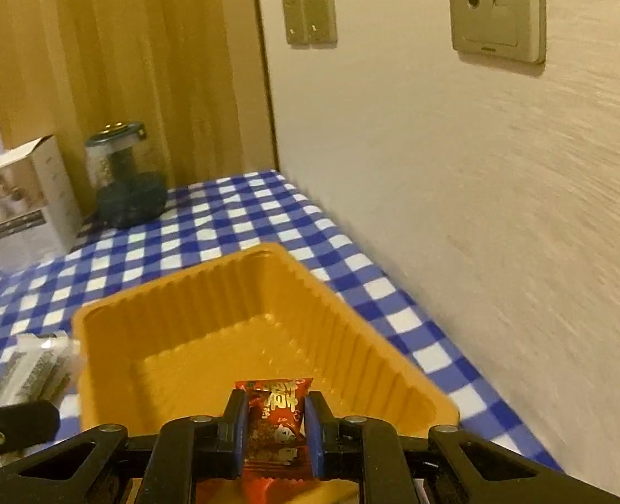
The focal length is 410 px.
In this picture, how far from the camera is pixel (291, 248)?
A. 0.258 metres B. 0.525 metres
B
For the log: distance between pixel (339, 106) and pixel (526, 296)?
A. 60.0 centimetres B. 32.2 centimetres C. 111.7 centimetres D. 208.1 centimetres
B
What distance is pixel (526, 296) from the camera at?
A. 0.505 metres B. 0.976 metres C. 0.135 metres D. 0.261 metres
D
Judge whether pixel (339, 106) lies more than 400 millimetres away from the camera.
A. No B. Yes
B
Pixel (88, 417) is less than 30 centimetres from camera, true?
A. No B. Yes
B
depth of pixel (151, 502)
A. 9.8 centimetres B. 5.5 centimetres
B
